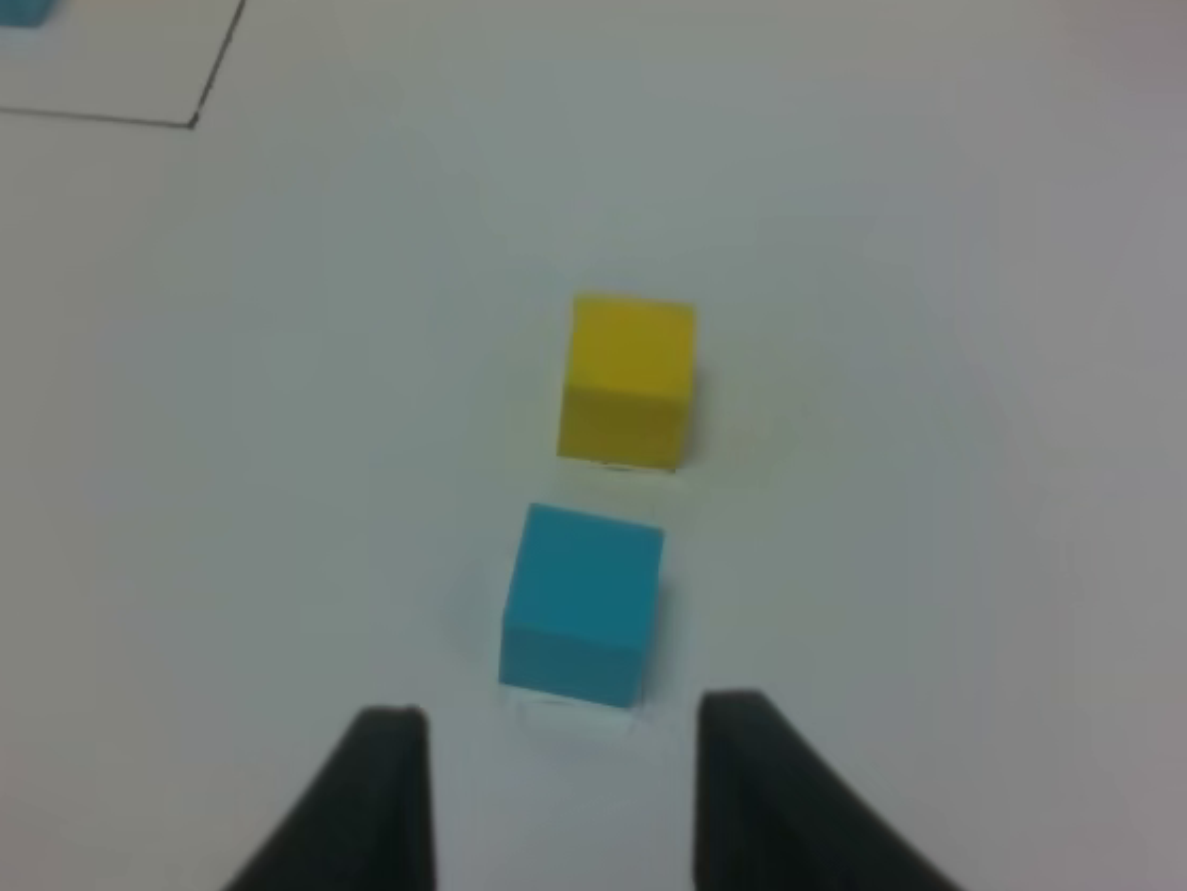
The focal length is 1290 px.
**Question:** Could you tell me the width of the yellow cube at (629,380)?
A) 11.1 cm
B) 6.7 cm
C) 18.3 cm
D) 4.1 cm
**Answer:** D)

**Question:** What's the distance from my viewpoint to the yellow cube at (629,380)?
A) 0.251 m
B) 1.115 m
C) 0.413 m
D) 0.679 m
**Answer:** C)

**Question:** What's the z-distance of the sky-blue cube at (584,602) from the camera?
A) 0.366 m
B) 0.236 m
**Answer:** A)

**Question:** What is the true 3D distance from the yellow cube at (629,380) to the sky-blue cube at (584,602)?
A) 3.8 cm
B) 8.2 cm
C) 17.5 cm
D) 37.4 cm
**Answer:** B)

